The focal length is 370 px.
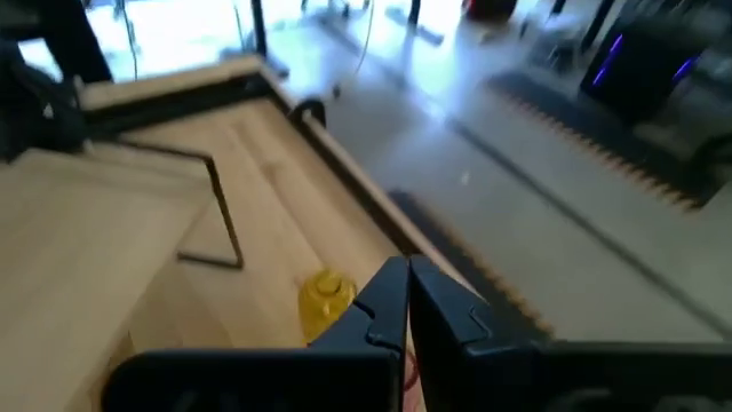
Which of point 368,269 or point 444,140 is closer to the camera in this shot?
point 368,269

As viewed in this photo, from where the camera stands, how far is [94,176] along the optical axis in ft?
1.161

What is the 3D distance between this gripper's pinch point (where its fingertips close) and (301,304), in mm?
279

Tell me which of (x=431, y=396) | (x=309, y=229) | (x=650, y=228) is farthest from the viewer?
(x=650, y=228)

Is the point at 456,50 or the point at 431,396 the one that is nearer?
the point at 431,396

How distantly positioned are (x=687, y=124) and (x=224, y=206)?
309.6 cm

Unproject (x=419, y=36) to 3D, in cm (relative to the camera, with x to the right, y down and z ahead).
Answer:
(38.3, -141.4, 308.4)

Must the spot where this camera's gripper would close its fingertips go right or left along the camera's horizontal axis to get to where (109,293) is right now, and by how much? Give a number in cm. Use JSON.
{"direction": "left", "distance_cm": 20.7}

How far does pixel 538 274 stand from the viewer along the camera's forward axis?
154.0 centimetres

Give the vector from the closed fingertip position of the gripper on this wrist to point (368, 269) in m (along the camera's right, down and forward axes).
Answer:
(-0.016, 0.063, 0.372)

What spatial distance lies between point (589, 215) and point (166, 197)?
1.915 meters

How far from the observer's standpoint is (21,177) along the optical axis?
345 millimetres

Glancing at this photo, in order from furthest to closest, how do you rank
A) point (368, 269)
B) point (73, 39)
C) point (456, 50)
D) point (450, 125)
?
1. point (456, 50)
2. point (450, 125)
3. point (73, 39)
4. point (368, 269)

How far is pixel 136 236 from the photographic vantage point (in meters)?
0.310

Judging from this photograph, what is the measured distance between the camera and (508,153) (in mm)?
2083

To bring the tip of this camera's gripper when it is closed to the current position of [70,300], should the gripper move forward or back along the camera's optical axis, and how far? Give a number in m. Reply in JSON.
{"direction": "forward", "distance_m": 0.158}

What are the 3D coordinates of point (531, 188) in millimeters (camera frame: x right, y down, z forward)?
(810, -91, 1900)

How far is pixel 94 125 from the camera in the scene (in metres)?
0.618

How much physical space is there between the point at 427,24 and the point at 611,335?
2780mm

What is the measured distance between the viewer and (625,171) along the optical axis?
2058 mm

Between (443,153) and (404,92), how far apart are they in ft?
2.159

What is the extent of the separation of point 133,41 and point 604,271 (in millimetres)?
3081

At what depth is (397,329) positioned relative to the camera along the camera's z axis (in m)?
0.063

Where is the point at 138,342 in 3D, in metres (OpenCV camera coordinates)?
(-0.250, 0.146, 0.392)

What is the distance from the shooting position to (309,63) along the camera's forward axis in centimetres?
261.6

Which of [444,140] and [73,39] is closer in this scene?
[73,39]

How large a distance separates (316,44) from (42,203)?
2.804 meters
